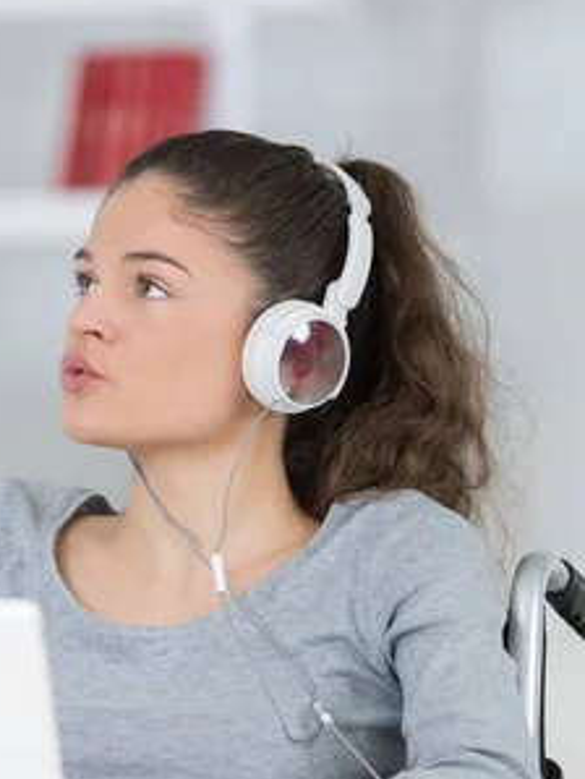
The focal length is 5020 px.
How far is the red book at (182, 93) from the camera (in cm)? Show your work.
Opposite edges: (179, 50), (186, 133)
True size ≈ 11.5 cm
Size in pixels = sqrt((186 - 179)^2 + (133 - 50)^2) = 83 px
Distance = focal length * true size / size in pixels = 5020 * 11.5 / 83 = 695.5 cm
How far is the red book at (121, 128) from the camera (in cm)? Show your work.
Opposite edges: (126, 52), (112, 183)
True size ≈ 18.4 cm
Size in pixels = sqrt((126 - 112)^2 + (183 - 52)^2) = 132 px
Distance = focal length * true size / size in pixels = 5020 * 18.4 / 132 = 699.8 cm
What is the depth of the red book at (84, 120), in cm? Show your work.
Opposite edges: (94, 52), (78, 187)
True size ≈ 19.0 cm
Size in pixels = sqrt((94 - 78)^2 + (187 - 52)^2) = 136 px
Distance = focal length * true size / size in pixels = 5020 * 19.0 / 136 = 701.3 cm
